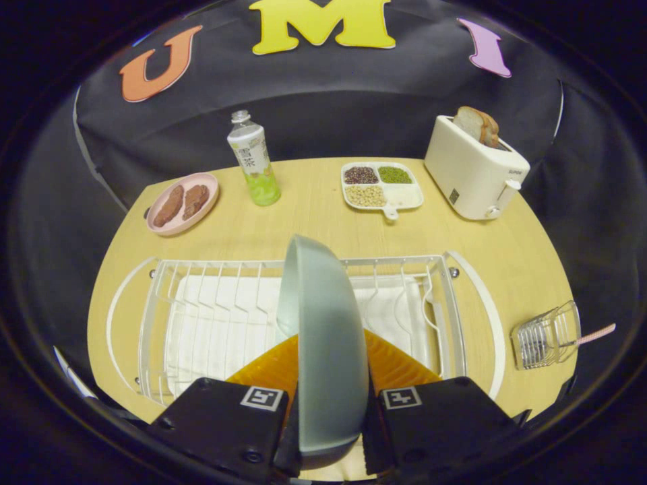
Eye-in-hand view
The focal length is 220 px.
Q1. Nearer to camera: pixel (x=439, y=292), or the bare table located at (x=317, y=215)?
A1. Pixel (x=439, y=292) is closest.

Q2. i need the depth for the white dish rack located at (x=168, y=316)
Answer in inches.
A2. Close to 11in.

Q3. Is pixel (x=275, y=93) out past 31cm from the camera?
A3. yes

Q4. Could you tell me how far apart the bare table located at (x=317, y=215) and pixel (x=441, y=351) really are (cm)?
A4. It comes to 34cm.

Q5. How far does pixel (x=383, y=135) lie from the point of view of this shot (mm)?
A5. Roughly 524mm from the viewpoint.

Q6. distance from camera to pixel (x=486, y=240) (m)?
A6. Roughly 0.36m from the viewpoint.

